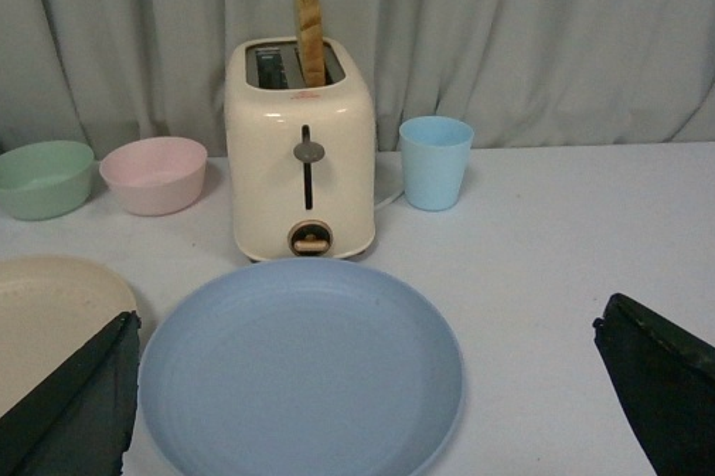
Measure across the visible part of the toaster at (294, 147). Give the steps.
Physical size ≈ 12.5 cm
Endpoints: (228, 150), (373, 145)
Size in pixels = √((373 - 228)² + (150 - 145)²) = 145 px
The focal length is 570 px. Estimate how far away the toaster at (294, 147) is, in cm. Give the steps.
Depth = focal length · physical size / size in pixels = 570 · 12.5 / 145 = 49.1 cm
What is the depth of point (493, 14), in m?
0.617
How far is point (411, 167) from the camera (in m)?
0.592
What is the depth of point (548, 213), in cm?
59.8
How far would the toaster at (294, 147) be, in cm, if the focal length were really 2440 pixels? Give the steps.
Depth = focal length · physical size / size in pixels = 2440 · 12.5 / 145 = 210.3 cm
